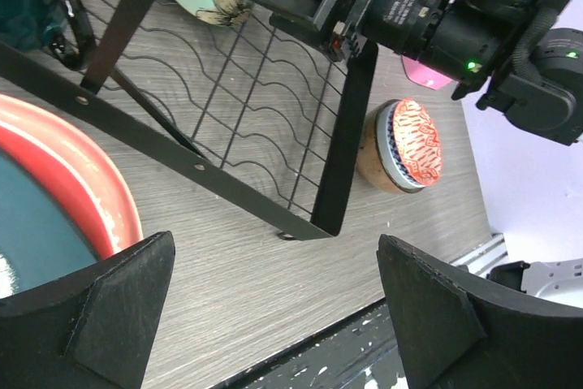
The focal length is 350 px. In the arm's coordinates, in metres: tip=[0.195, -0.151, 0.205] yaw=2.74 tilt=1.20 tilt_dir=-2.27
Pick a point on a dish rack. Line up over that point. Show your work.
Dish rack: at (231, 107)
Where the gripper would land: (138, 258)
Gap right in the image ~ 0.073 m
Gap up in the image ~ 0.156 m
Image right, in the arm's axes = (cos(yaw), sin(yaw)) = (cos(2.74), sin(2.74)) = (-0.920, 0.391)
Image up, in the arm's axes = (-sin(yaw), cos(yaw)) = (-0.391, -0.920)
Move = gap right * image right + gap up * image up = 0.073 * (-0.920, 0.391) + 0.156 * (-0.391, -0.920) = (-0.128, -0.115) m
Target = tip + move = (0.195, -0.151) + (-0.128, -0.115) = (0.067, -0.266) m
Length of the move = sqrt((-0.128)**2 + (-0.115)**2) = 0.172 m
Lined up before moving (within 0.02 m)? 0.172 >= 0.02, so no
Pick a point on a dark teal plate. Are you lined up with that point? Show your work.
Dark teal plate: at (11, 245)
Where the gripper would land: (138, 258)
Gap right in the image ~ -0.090 m
Gap up in the image ~ 0.001 m
Image right, in the arm's axes = (cos(yaw), sin(yaw)) = (cos(2.74), sin(2.74)) = (-0.920, 0.391)
Image up, in the arm's axes = (-sin(yaw), cos(yaw)) = (-0.391, -0.920)
Move = gap right * image right + gap up * image up = -0.090 * (-0.920, 0.391) + 0.001 * (-0.391, -0.920) = (0.082, -0.036) m
Target = tip + move = (0.195, -0.151) + (0.082, -0.036) = (0.277, -0.187) m
Length of the move = sqrt(0.082**2 + (-0.036)**2) = 0.090 m
Lined up (within 0.02 m)? 0.090 >= 0.02, so no
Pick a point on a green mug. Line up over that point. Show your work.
Green mug: at (28, 23)
Where the gripper would land: (138, 258)
Gap right in the image ~ -0.101 m
Gap up in the image ~ 0.148 m
Image right, in the arm's axes = (cos(yaw), sin(yaw)) = (cos(2.74), sin(2.74)) = (-0.920, 0.391)
Image up, in the arm's axes = (-sin(yaw), cos(yaw)) = (-0.391, -0.920)
Move = gap right * image right + gap up * image up = -0.101 * (-0.920, 0.391) + 0.148 * (-0.391, -0.920) = (0.035, -0.176) m
Target = tip + move = (0.195, -0.151) + (0.035, -0.176) = (0.230, -0.327) m
Length of the move = sqrt(0.035**2 + (-0.176)**2) = 0.179 m
Lined up before moving (within 0.02 m)? 0.179 >= 0.02, so no
